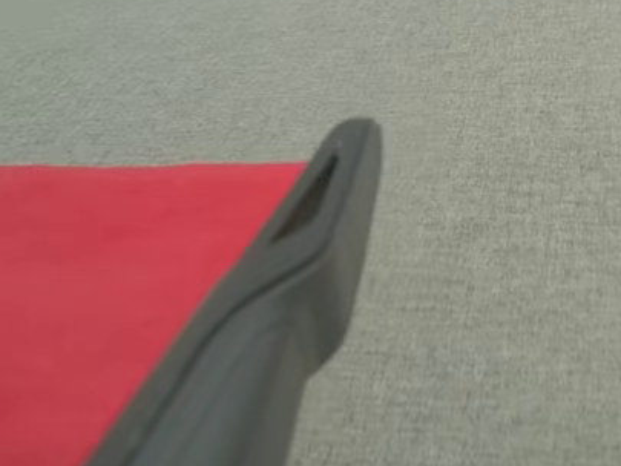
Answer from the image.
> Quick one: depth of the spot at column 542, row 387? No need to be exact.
17cm
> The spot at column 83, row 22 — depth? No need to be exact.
42cm
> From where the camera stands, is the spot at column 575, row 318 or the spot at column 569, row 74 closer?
The spot at column 575, row 318
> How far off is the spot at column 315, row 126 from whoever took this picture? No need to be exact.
27cm
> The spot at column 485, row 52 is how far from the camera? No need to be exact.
27cm
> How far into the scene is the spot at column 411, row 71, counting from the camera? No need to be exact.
28cm
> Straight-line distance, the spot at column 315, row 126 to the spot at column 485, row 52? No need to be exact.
7cm
